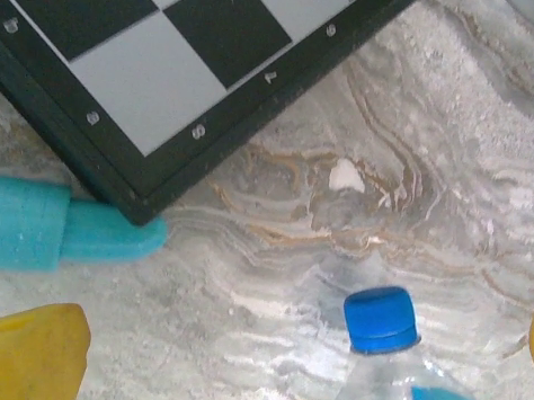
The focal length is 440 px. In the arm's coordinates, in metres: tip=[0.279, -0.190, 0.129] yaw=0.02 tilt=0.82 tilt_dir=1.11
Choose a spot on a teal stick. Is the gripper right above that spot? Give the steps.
Teal stick: at (15, 223)
Going straight down, the gripper lands at: (192, 303)
Gap right in the picture ~ -0.065 m
Gap up in the picture ~ 0.027 m
Picture right, in the arm's axes = (cos(yaw), sin(yaw)) = (cos(0.02), sin(0.02)) = (1.000, 0.020)
Picture up, in the arm's axes = (-sin(yaw), cos(yaw)) = (-0.020, 1.000)
Move = gap right * picture right + gap up * picture up = -0.065 * (1.000, 0.020) + 0.027 * (-0.020, 1.000) = (-0.066, 0.026) m
Target = tip + move = (0.279, -0.190) + (-0.066, 0.026) = (0.213, -0.164) m
Length of the move = sqrt((-0.066)**2 + 0.026**2) = 0.071 m
Lined up (within 0.02 m)? 0.071 >= 0.02, so no
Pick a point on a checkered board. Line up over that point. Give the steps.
Checkered board: at (160, 15)
Going straight down, the gripper lands at: (192, 303)
Gap right in the picture ~ -0.028 m
Gap up in the picture ~ 0.107 m
Picture right, in the arm's axes = (cos(yaw), sin(yaw)) = (cos(0.02), sin(0.02)) = (1.000, 0.020)
Picture up, in the arm's axes = (-sin(yaw), cos(yaw)) = (-0.020, 1.000)
Move = gap right * picture right + gap up * picture up = -0.028 * (1.000, 0.020) + 0.107 * (-0.020, 1.000) = (-0.030, 0.106) m
Target = tip + move = (0.279, -0.190) + (-0.030, 0.106) = (0.249, -0.084) m
Length of the move = sqrt((-0.030)**2 + 0.106**2) = 0.110 m
Lined up before the move (within 0.02 m)? 0.110 >= 0.02, so no
